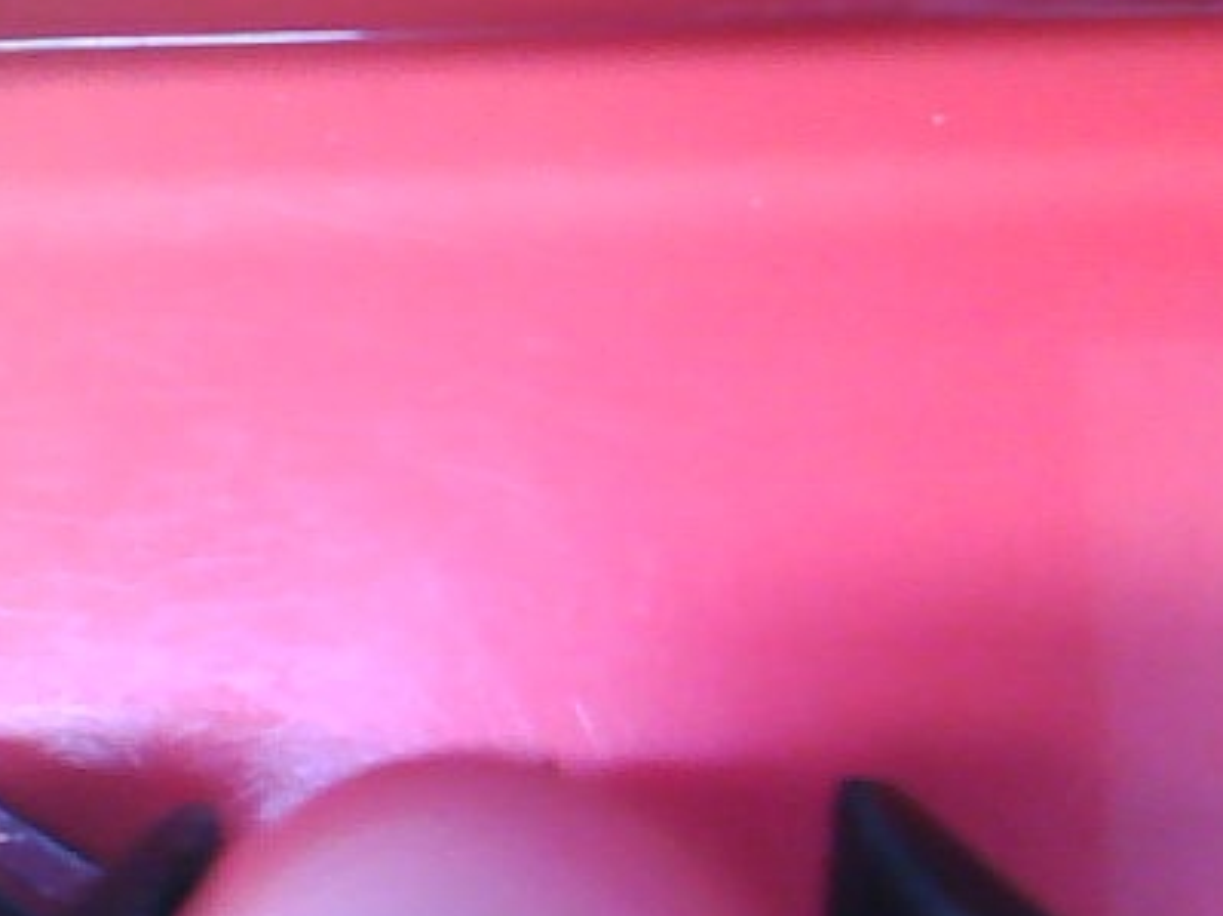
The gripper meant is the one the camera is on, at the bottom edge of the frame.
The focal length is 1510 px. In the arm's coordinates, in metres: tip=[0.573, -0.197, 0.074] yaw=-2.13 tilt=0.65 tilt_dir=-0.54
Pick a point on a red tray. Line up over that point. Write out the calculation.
Red tray: at (743, 363)
Going straight down, the gripper lands at: (555, 912)
Offset right in the image ≈ 0.022 m
Offset up in the image ≈ 0.060 m
Image right, in the arm's axes = (cos(yaw), sin(yaw)) = (cos(-2.13), sin(-2.13)) = (-0.531, -0.848)
Image up, in the arm's axes = (-sin(yaw), cos(yaw)) = (0.848, -0.531)
Move = offset right · image right + offset up · image up = 0.022 · (-0.531, -0.848) + 0.060 · (0.848, -0.531) = (0.039, -0.051) m
New position = tip + move = (0.573, -0.197) + (0.039, -0.051) = (0.612, -0.248) m
Distance to move = √(0.039² + (-0.051)²) = 0.064 m
Lined up already (within 0.02 m)? 0.064 ≥ 0.02, so no
